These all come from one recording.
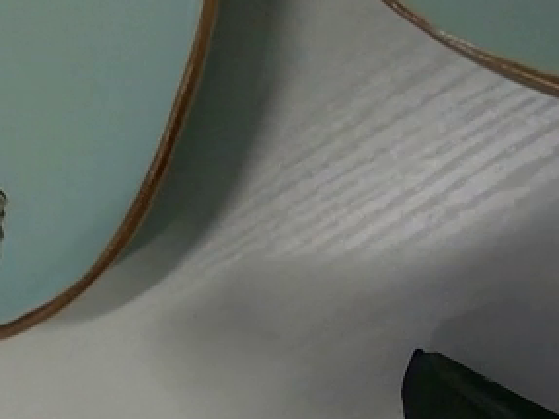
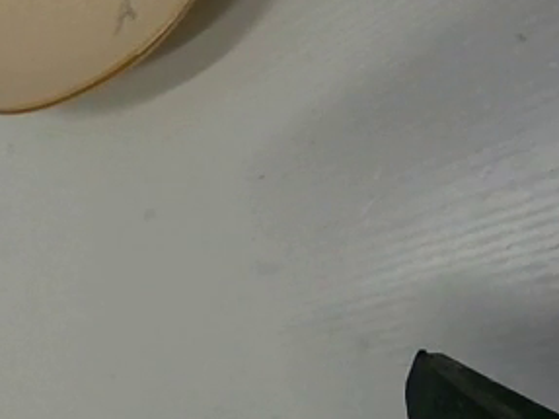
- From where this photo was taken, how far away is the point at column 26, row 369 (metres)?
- 0.297 m
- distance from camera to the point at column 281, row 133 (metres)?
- 0.222 m
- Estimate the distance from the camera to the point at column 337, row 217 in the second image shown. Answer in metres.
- 0.210 m
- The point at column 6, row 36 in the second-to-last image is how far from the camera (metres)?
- 0.195 m
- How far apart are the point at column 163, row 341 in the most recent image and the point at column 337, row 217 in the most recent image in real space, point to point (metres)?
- 0.079 m
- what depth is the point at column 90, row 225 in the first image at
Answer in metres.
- 0.169 m
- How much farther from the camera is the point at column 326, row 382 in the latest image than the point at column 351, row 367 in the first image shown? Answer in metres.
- 0.053 m
